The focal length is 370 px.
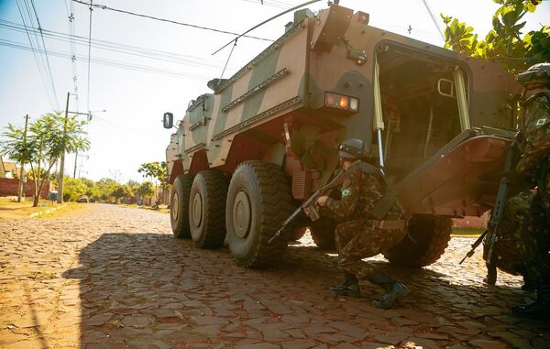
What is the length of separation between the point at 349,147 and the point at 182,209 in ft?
15.5

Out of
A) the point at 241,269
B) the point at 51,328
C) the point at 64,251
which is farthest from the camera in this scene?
the point at 64,251

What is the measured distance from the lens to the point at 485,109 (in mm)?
4156

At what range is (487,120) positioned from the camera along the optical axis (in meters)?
4.14

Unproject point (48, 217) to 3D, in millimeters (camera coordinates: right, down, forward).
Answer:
(-7672, 1457, 12555)

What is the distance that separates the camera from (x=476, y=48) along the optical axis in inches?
233

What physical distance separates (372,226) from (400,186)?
1.62 ft

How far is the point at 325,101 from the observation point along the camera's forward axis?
338 centimetres

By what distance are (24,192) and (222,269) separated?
4450cm

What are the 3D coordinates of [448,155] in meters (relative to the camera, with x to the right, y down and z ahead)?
(1.44, -0.16, 3.08)

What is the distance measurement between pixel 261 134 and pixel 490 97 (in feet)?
8.89

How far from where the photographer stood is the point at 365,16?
3.68 m

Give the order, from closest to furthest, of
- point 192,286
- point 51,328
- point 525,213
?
point 51,328 → point 525,213 → point 192,286

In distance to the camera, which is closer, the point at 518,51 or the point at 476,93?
the point at 476,93

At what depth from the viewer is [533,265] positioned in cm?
296

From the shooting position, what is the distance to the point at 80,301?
299cm

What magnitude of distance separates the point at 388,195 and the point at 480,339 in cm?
125

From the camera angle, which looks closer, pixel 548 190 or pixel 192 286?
pixel 548 190

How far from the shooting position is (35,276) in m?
3.79

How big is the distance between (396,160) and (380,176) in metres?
1.37

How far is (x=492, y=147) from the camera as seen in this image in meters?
2.94

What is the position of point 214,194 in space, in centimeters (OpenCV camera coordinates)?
(-96, 32, 586)

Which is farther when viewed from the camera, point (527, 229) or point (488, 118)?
point (488, 118)
